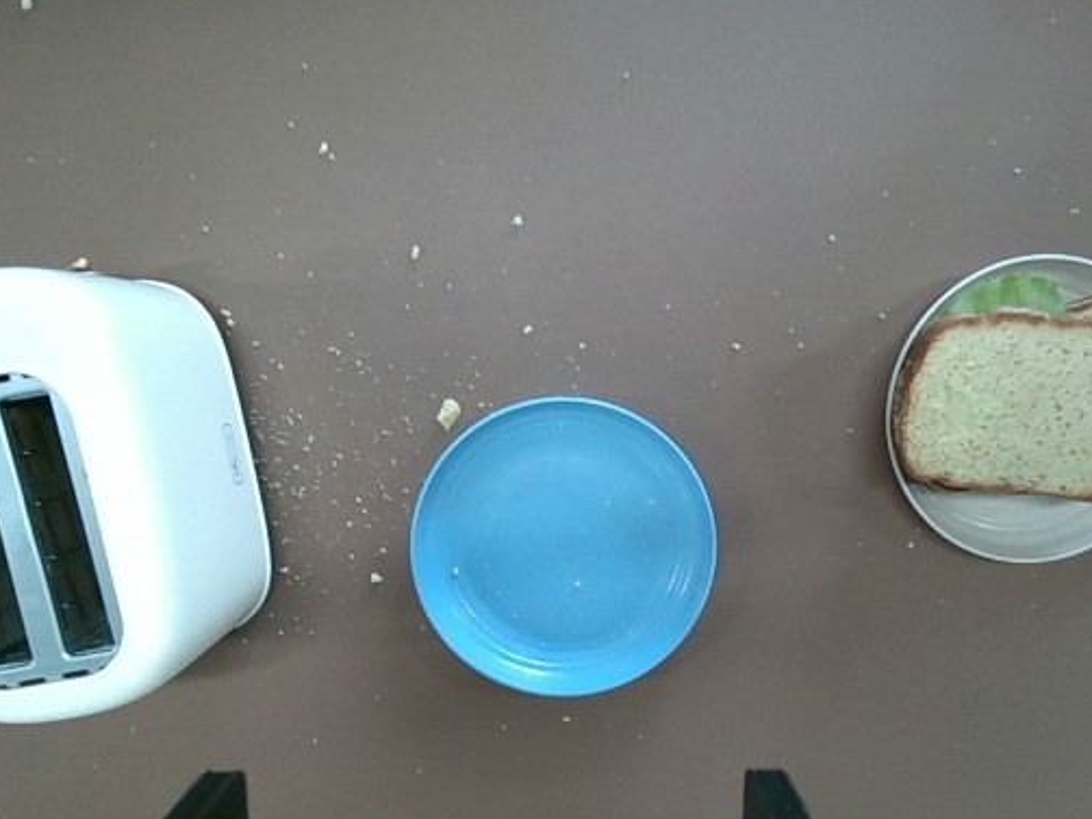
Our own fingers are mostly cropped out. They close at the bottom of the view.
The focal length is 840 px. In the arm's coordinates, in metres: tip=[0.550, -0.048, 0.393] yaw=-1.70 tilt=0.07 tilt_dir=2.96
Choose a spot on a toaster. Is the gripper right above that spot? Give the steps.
Toaster: at (55, 444)
Where the gripper would land: (538, 468)
Error right in the picture ~ -0.234 m
Error up in the picture ~ 0.039 m
Picture right, in the arm's axes = (cos(yaw), sin(yaw)) = (cos(-1.70), sin(-1.70)) = (-0.129, -0.992)
Picture up, in the arm's axes = (-sin(yaw), cos(yaw)) = (0.992, -0.129)
Move = error right * picture right + error up * picture up = -0.234 * (-0.129, -0.992) + 0.039 * (0.992, -0.129) = (0.069, 0.227) m
Target = tip + move = (0.550, -0.048) + (0.069, 0.227) = (0.619, 0.179) m
Distance to move = sqrt(0.069**2 + 0.227**2) = 0.237 m
Lined up (within 0.02 m)? 0.237 >= 0.02, so no
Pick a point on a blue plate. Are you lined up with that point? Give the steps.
Blue plate: at (561, 531)
Where the gripper would land: (538, 468)
Error right in the picture ~ 0.014 m
Error up in the picture ~ -0.043 m
Picture right, in the arm's axes = (cos(yaw), sin(yaw)) = (cos(-1.70), sin(-1.70)) = (-0.129, -0.992)
Picture up, in the arm's axes = (-sin(yaw), cos(yaw)) = (0.992, -0.129)
Move = error right * picture right + error up * picture up = 0.014 * (-0.129, -0.992) + (-0.043) * (0.992, -0.129) = (-0.044, -0.008) m
Target = tip + move = (0.550, -0.048) + (-0.044, -0.008) = (0.506, -0.056) m
Distance to move = sqrt((-0.044)**2 + (-0.008)**2) = 0.045 m
Lined up (within 0.02 m)? 0.045 >= 0.02, so no
